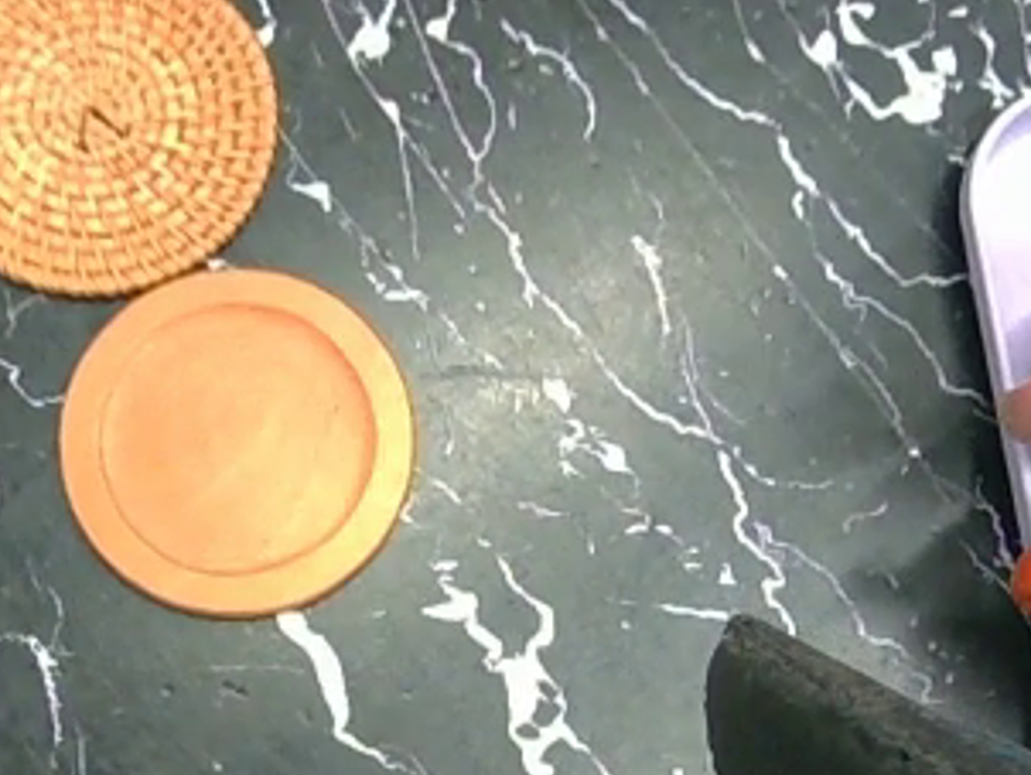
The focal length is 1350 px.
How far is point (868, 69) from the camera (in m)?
0.37
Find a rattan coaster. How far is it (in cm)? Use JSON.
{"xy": [87, 117], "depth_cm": 35.2}
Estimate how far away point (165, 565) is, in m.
0.34
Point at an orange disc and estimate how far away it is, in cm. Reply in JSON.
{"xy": [237, 445], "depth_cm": 34.2}
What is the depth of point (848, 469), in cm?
35.1
